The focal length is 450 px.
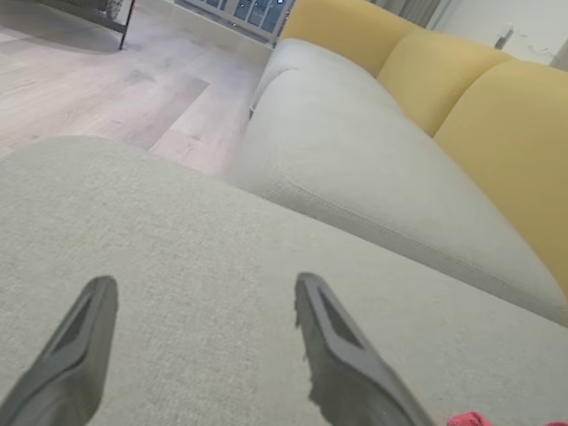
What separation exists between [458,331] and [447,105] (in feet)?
4.509

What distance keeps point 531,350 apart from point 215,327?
0.319m

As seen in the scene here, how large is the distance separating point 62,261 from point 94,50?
74.42 inches

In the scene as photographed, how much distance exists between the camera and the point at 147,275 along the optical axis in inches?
11.36

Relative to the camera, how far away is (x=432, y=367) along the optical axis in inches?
13.70

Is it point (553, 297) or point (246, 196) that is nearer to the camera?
point (246, 196)

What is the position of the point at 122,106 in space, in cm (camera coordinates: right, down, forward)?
(-54.8, -36.5, 147.0)

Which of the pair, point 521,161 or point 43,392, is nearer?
point 43,392

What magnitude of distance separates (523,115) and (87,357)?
1.332 metres

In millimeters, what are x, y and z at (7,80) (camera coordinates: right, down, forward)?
(-841, -409, 1254)

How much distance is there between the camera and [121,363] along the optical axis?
0.223 metres

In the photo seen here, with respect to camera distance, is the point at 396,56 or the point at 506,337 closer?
the point at 506,337

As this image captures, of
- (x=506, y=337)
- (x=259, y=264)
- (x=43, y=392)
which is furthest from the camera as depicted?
(x=506, y=337)

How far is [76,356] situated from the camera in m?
0.074

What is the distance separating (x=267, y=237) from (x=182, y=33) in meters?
2.820

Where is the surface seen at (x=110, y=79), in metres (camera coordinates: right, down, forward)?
(-0.658, -0.511, 1.636)

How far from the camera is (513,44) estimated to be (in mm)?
2046

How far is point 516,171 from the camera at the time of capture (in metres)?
1.143

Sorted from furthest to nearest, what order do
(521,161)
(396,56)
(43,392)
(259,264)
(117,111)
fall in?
(396,56), (117,111), (521,161), (259,264), (43,392)

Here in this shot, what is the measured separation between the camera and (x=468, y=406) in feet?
1.079

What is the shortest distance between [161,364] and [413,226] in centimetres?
55.3

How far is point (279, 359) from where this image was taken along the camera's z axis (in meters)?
0.279

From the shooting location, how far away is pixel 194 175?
18.33 inches
